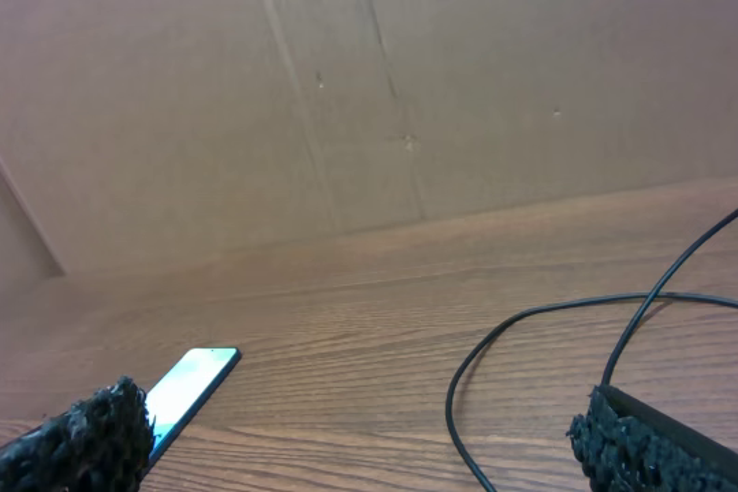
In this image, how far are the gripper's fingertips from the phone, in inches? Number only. 16
